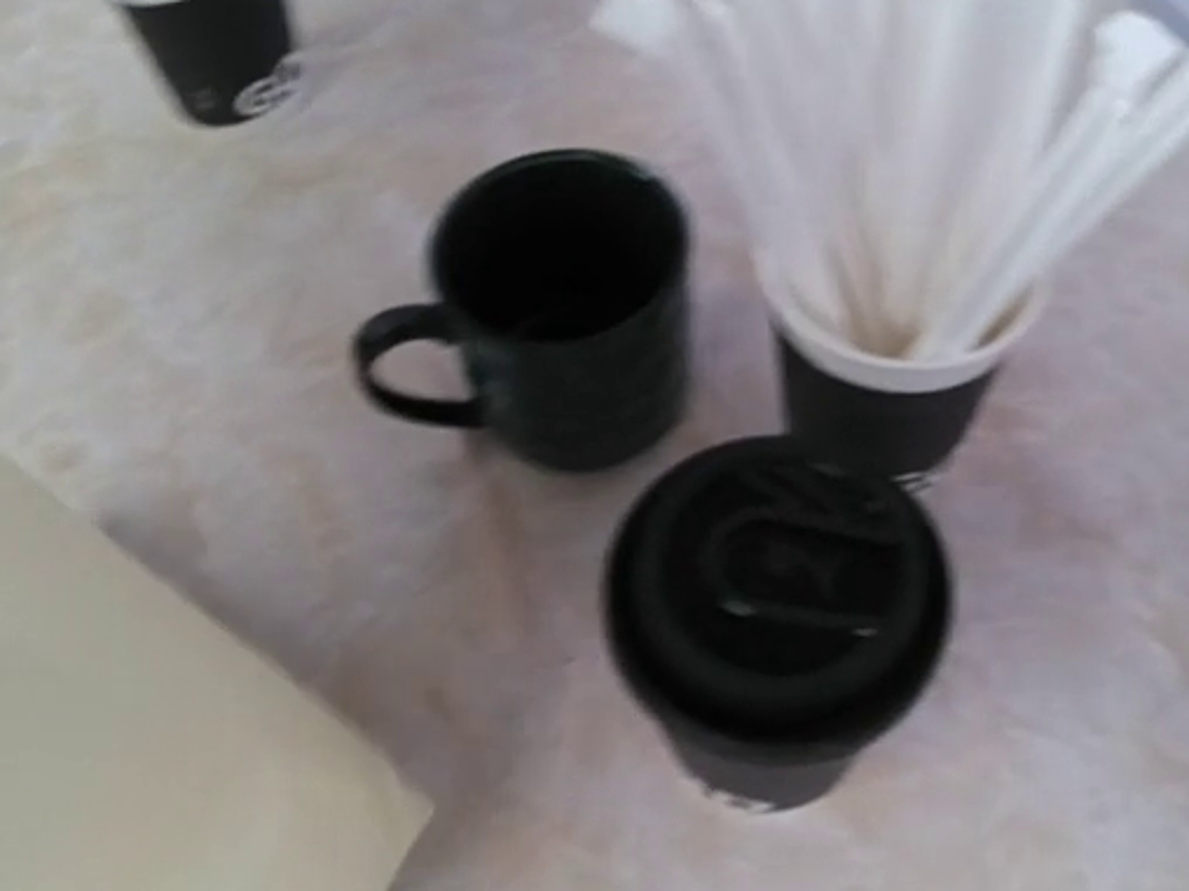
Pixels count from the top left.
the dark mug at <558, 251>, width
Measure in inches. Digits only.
3.6
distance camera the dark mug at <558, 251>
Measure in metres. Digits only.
0.442
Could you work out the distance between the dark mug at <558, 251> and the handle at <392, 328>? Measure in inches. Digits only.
3.1
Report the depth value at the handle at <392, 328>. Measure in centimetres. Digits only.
38.8
